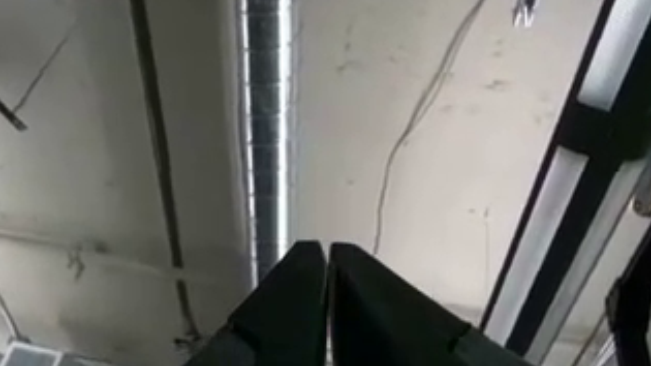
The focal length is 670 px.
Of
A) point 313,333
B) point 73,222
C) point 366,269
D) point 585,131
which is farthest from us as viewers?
point 73,222

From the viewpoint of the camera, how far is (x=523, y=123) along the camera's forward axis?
2.239 m

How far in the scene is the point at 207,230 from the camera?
2.779m

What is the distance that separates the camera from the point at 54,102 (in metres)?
2.393

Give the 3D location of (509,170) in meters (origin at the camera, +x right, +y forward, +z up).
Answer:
(0.630, 2.387, 0.045)

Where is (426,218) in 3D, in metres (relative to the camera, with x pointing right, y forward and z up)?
(0.375, 2.591, -0.131)

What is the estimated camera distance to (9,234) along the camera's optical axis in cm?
296.2

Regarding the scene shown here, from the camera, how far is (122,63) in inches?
88.13

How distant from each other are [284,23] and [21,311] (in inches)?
94.44

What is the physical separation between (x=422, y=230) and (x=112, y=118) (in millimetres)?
1252

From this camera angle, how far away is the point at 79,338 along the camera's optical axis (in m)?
3.483

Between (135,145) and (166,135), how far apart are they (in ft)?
0.475

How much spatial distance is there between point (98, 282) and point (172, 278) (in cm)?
40.7

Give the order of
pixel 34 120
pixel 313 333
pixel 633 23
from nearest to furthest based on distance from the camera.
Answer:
pixel 313 333, pixel 633 23, pixel 34 120

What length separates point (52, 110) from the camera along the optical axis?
7.961 feet

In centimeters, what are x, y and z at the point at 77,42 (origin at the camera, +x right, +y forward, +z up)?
(-84.8, 219.8, 47.9)

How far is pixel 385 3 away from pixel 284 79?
0.377 m

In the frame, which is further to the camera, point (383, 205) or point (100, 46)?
point (383, 205)

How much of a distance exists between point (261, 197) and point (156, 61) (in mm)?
587

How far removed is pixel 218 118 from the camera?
236.3 cm

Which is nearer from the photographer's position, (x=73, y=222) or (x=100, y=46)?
(x=100, y=46)

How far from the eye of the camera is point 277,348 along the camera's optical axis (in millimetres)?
69
